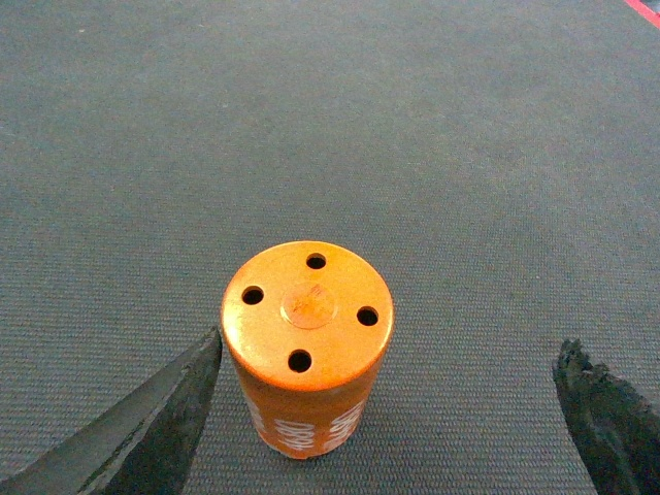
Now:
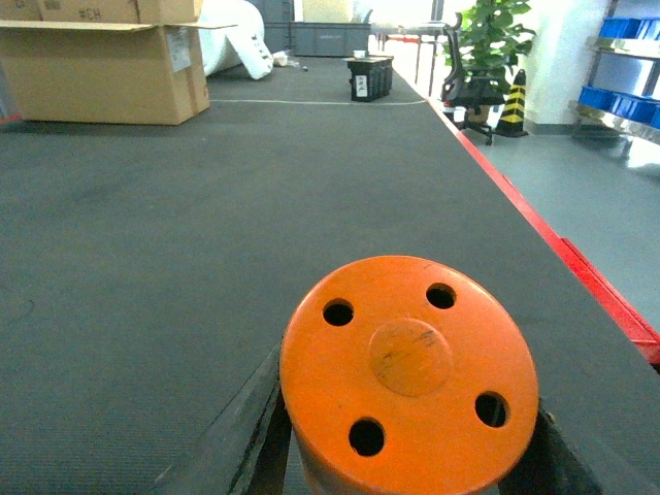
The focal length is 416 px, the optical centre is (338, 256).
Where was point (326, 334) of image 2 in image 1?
moved
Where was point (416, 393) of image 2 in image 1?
moved
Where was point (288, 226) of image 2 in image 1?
[341, 84]
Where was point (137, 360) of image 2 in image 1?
[62, 426]
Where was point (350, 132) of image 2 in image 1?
out of view
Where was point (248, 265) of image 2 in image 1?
[284, 164]
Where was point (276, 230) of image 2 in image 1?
[322, 91]
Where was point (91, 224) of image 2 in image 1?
out of view
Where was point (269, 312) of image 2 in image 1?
hidden
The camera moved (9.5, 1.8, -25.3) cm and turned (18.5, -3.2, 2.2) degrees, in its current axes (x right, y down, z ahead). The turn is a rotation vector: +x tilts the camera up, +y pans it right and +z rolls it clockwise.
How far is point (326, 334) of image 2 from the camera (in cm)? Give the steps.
Same point in image 1: it moved, so can't triangulate
Estimated depth ≈ 7.3 cm
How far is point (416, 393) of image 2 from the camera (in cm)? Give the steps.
Same point in image 1: it moved, so can't triangulate
Estimated depth ≈ 6.8 cm
